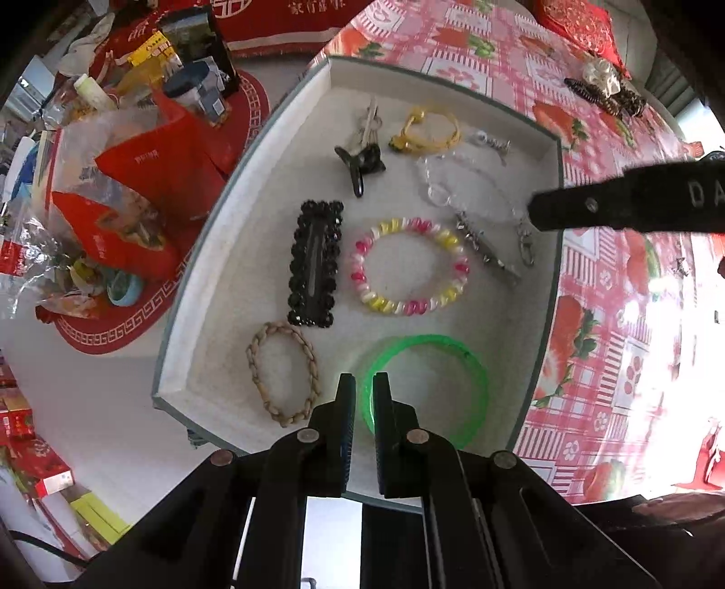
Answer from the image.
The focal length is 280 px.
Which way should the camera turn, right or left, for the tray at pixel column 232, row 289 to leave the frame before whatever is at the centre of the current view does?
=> Right
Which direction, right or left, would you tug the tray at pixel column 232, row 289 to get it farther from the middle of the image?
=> Left
